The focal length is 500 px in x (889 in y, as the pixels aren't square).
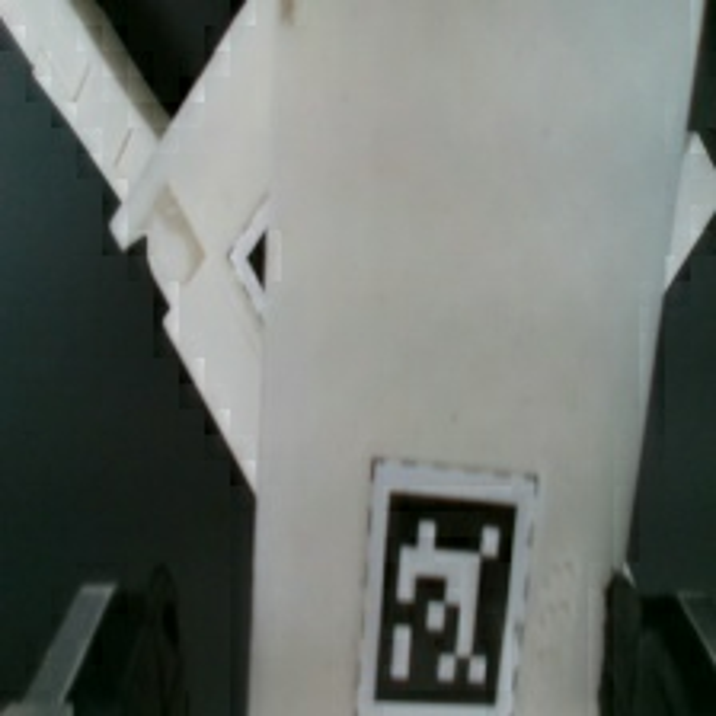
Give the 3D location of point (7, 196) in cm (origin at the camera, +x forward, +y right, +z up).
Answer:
(22.8, -16.0, 4.0)

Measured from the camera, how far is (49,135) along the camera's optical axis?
0.225m

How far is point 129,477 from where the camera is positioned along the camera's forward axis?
0.253 m

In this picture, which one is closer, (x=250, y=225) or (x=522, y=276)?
(x=522, y=276)

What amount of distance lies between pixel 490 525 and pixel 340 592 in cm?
2.5

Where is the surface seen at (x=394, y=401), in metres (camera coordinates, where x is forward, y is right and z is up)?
(0.076, 0.005, -0.004)

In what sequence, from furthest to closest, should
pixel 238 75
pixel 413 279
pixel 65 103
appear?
pixel 65 103 → pixel 238 75 → pixel 413 279

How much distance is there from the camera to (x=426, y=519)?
0.259 feet

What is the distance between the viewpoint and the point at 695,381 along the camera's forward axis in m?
0.254

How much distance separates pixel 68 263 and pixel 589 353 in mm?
233

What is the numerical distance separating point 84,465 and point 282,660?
21.0 cm

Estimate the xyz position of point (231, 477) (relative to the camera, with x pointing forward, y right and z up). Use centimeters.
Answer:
(25.5, -6.6, -3.6)

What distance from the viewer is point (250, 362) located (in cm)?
10.2

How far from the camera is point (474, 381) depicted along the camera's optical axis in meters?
0.076

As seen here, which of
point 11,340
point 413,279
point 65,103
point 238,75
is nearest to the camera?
point 413,279

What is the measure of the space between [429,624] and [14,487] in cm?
25.0

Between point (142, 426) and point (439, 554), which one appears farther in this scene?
point (142, 426)

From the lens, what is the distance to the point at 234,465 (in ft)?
0.832

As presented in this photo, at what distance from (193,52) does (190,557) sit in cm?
14.0

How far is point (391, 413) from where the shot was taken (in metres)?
0.076

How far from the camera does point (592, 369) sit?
0.078 metres
